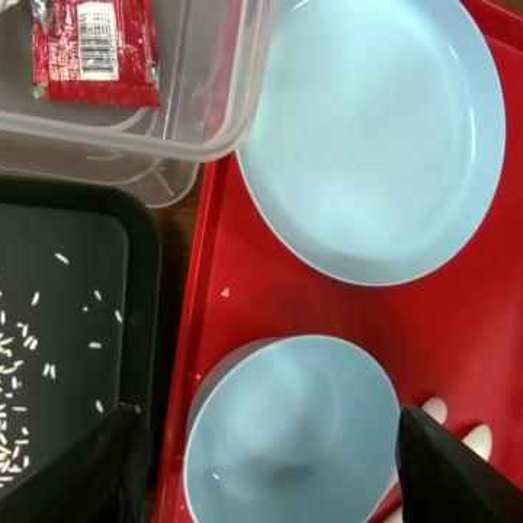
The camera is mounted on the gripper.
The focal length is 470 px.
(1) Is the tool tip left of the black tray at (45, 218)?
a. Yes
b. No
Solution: b
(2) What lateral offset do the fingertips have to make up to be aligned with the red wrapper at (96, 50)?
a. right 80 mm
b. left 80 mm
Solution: b
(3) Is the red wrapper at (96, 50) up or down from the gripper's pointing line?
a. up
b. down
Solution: a
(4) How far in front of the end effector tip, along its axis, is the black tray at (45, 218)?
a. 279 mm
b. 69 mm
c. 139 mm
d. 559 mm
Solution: c
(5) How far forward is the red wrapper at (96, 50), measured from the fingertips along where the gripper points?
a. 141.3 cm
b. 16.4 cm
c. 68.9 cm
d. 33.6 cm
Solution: b
